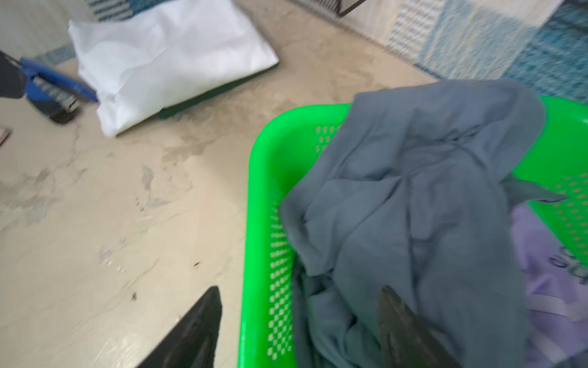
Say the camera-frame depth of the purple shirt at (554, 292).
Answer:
About 186 mm.
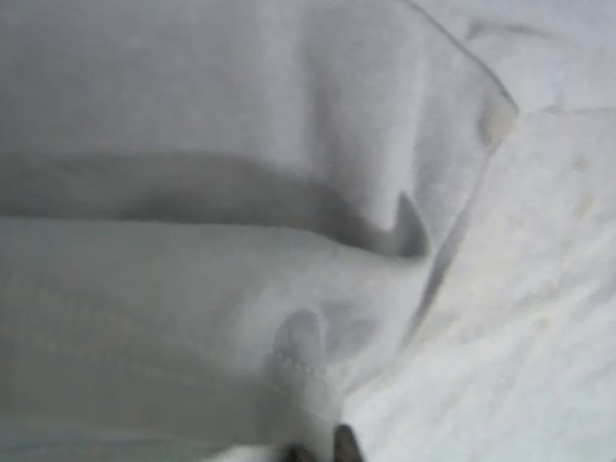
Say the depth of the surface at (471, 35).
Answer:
About 88 mm.
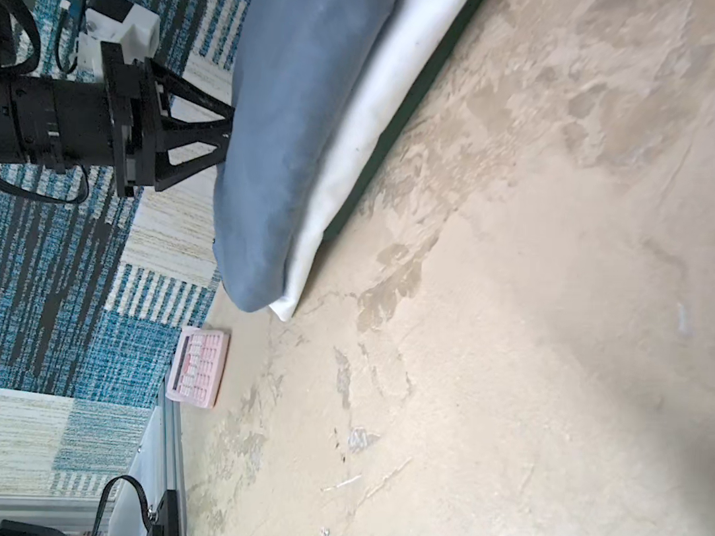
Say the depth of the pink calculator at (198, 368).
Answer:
About 478 mm.
